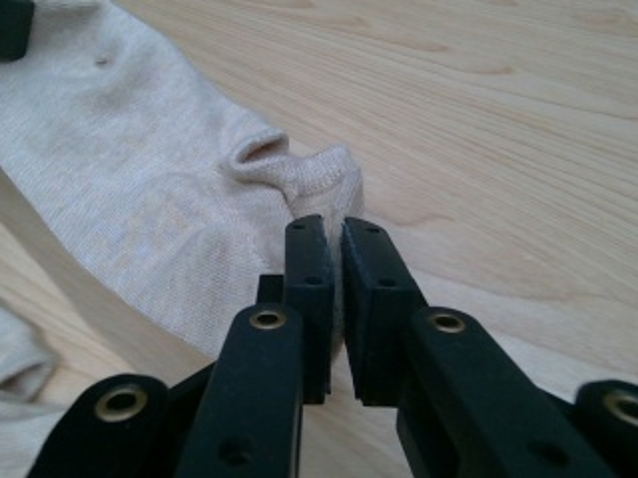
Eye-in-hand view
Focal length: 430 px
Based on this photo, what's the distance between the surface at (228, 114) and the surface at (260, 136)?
0.029 m.
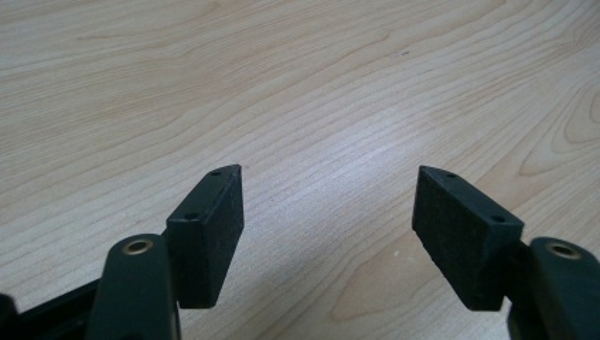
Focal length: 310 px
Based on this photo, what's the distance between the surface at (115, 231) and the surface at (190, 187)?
0.037 m.
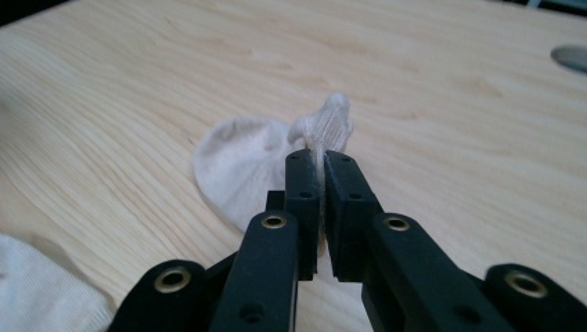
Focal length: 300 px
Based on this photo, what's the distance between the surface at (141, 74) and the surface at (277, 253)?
0.280 m.
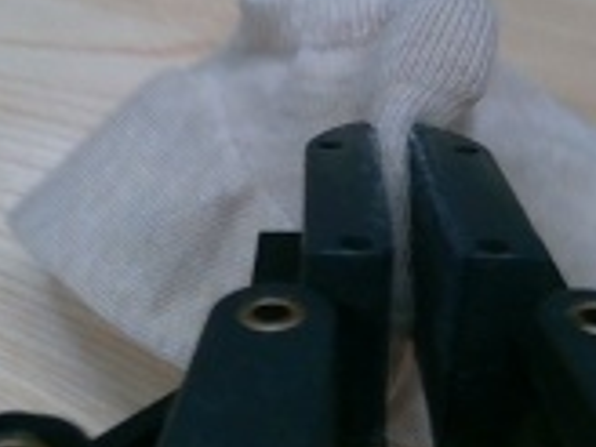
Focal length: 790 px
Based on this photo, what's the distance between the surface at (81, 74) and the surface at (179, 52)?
0.023 m.
